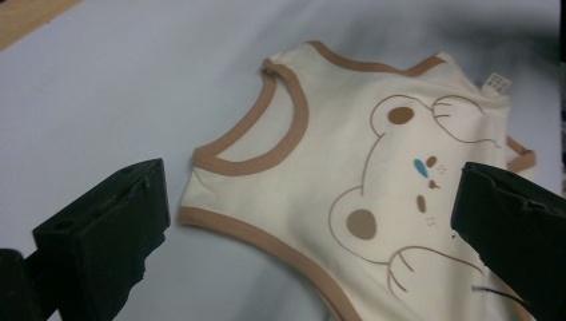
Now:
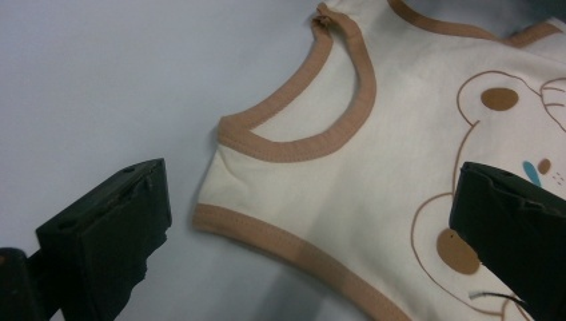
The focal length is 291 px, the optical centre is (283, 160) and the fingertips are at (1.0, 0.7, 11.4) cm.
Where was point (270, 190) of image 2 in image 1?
[230, 195]
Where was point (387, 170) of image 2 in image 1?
[314, 175]
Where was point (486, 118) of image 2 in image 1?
[390, 130]
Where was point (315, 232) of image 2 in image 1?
[263, 220]
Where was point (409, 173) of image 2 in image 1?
[330, 175]
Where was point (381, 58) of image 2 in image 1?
[313, 93]
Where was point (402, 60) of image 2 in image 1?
[329, 93]
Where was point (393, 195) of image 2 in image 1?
[317, 192]
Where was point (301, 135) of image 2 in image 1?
[252, 156]
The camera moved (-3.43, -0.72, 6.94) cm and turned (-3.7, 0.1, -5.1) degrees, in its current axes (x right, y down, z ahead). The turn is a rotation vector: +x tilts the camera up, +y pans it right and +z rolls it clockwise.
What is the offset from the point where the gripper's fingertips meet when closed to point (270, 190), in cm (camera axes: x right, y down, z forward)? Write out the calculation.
Match in image 1: (230, 195)
Lens distortion: small
Without the rotation = (230, 195) rotated by (3.7, -0.1, 5.1) degrees = (228, 171)
Parallax in x = 228 − 270 = -42 px
Pixels from centre = 228 − 283 = -55 px
Depth = (focal length × move right − pixels from centre × move ahead) ÷ parallax = (291 × (-3.43) − (-55) × 6.94) ÷ (-42) = (-998.13 − (-381.7)) ÷ (-42) = -616.43 ÷ (-42) = 14.7 cm
Right of the camera = (x − centre x) × depth ÷ focal length = (270 − 283) × 14.7 ÷ 291 = -0.7 cm
Down from the camera = (y − centre y) × depth ÷ focal length = (190 − 160) × 14.7 ÷ 291 = 1.5 cm
Offset = (right, down, depth) − fingertips = (-0.7, 1.5, 14.7) − (1.0, 0.7, 11.4) = (-1.7, 0.8, 3.3) cm
Between the fingers? no
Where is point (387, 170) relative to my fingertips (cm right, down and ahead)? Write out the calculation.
Match in image 1: (314, 175)
Lens distortion: small
Without the rotation = (314, 175) rotated by (3.7, -0.1, 5.1) degrees = (313, 159)
Parallax in x = 313 − 387 = -74 px
Pixels from centre = 313 − 283 = 30 px
Depth = (focal length × move right − pixels from centre × move ahead) ÷ parallax = (291 × (-3.43) − 30 × 6.94) ÷ (-74) = (-998.13 − 208.2) ÷ (-74) = -1206.33 ÷ (-74) = 16.3 cm
Right of the camera = (x − centre x) × depth ÷ focal length = (387 − 283) × 16.3 ÷ 291 = 5.8 cm
Down from the camera = (y − centre y) × depth ÷ focal length = (170 − 160) × 16.3 ÷ 291 = 0.6 cm
Offset = (right, down, depth) − fingertips = (5.8, 0.6, 16.3) − (1.0, 0.7, 11.4) = (4.8, -0.1, 4.9) cm
Between the fingers? no
